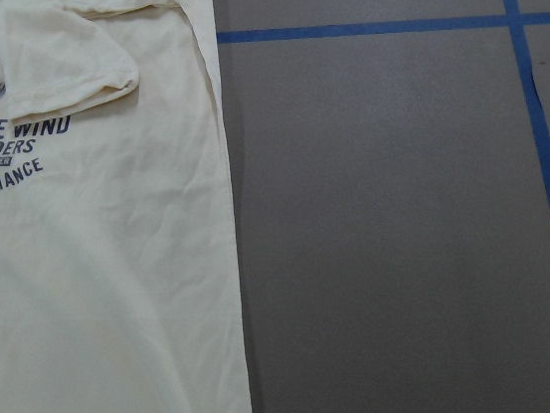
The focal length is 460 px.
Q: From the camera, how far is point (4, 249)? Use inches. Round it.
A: 12 inches.
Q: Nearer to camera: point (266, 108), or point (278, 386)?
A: Point (278, 386).
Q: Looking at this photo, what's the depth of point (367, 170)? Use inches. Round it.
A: 12 inches.
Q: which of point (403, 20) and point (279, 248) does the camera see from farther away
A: Point (403, 20).
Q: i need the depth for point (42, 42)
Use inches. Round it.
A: 14 inches.
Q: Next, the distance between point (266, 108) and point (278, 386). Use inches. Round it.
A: 7 inches.
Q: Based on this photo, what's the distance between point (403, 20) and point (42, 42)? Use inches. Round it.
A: 11 inches.
